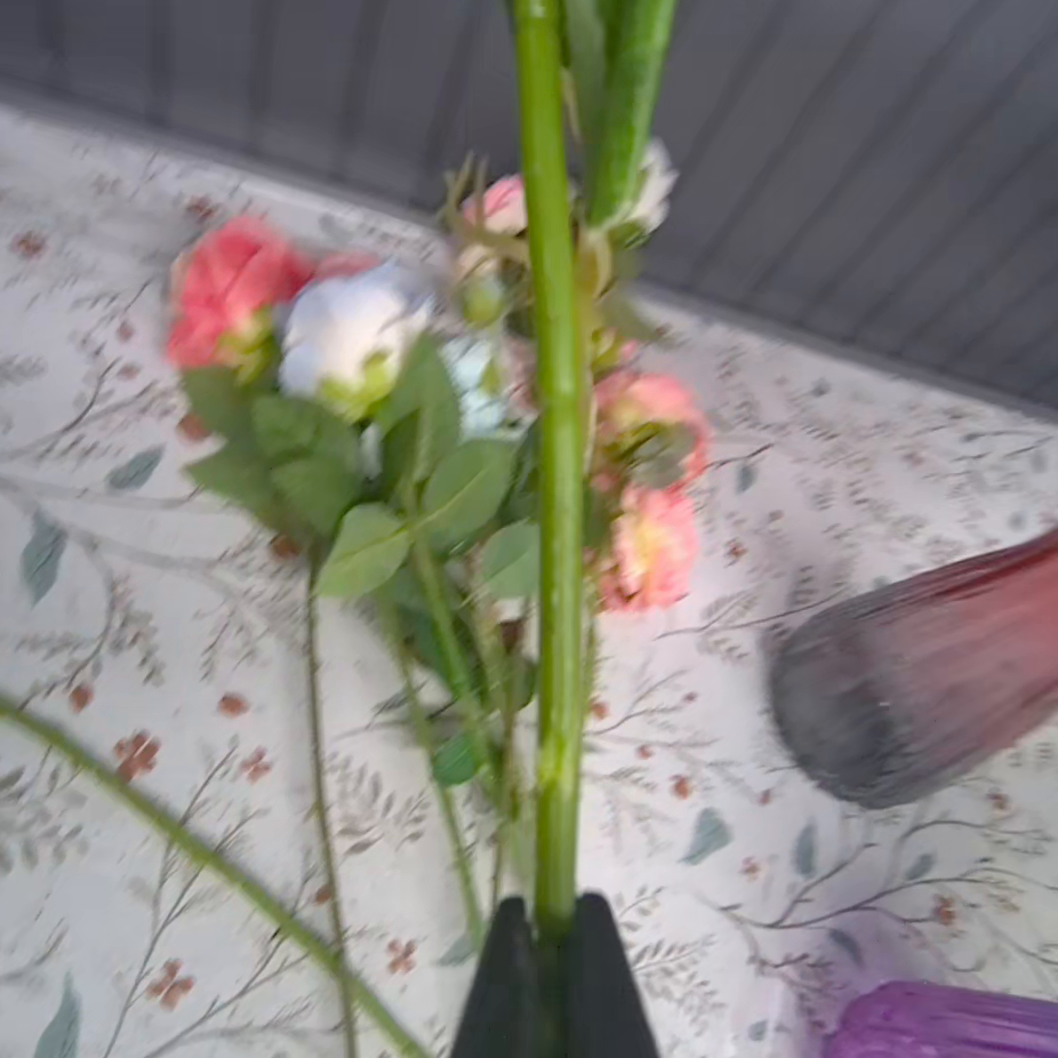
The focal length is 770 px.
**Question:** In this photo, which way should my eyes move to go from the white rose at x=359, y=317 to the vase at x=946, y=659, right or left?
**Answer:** right

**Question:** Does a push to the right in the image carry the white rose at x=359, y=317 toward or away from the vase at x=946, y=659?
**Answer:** toward

